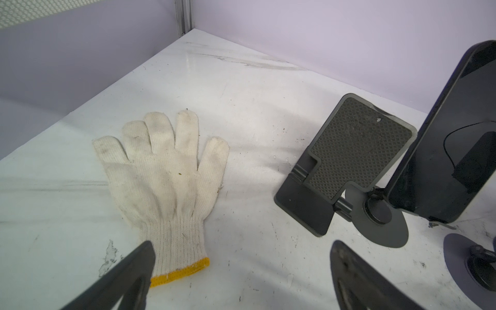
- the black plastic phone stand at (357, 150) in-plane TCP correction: right: 11 cm, up: 2 cm
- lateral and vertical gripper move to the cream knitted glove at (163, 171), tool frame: left: 10 cm, down: 3 cm
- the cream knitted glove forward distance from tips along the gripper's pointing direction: 12 cm
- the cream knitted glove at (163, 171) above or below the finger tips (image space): above
